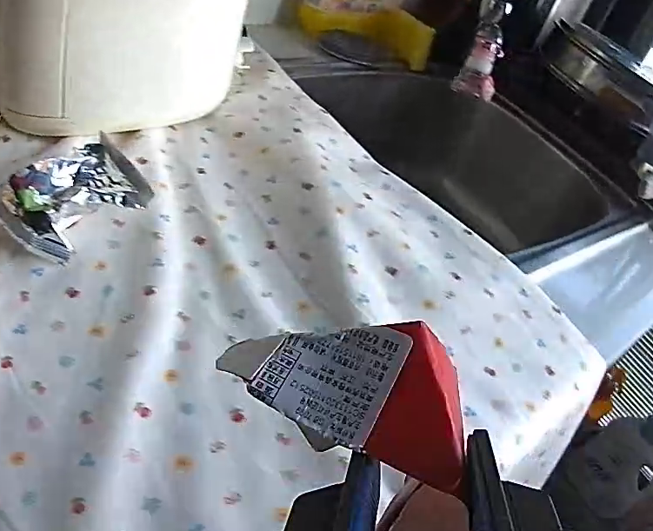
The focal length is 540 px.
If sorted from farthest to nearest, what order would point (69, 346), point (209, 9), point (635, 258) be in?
point (635, 258) → point (209, 9) → point (69, 346)

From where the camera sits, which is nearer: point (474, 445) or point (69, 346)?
point (474, 445)

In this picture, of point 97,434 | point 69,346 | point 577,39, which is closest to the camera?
point 97,434

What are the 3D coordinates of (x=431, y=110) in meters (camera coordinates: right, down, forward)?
(0.134, -0.207, 0.679)

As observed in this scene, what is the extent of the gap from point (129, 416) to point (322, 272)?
0.145 meters

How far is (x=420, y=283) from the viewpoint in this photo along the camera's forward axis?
33.6 centimetres

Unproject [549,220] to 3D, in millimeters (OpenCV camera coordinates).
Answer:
(273, -60, 620)

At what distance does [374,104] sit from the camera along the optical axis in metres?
0.653

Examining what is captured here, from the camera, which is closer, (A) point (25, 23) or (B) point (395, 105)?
(A) point (25, 23)

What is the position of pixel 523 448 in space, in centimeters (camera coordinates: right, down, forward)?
(11.1, 10.5, 27.9)

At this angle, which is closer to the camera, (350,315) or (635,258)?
(350,315)

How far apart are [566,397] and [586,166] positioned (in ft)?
1.282

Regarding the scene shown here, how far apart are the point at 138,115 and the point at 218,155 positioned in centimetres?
7.2

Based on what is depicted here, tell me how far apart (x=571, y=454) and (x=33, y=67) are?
1007 millimetres

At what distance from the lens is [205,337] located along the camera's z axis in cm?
27.7

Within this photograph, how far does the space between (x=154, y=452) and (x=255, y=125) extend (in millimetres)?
284

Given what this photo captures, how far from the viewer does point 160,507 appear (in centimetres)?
20.3

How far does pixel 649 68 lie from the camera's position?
712mm

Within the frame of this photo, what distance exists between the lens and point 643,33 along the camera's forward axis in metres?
0.721

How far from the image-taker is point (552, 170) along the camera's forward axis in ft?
2.002

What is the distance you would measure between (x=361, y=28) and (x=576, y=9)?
351 millimetres

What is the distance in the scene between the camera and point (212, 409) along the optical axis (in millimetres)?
246

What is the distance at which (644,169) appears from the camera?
0.488 metres
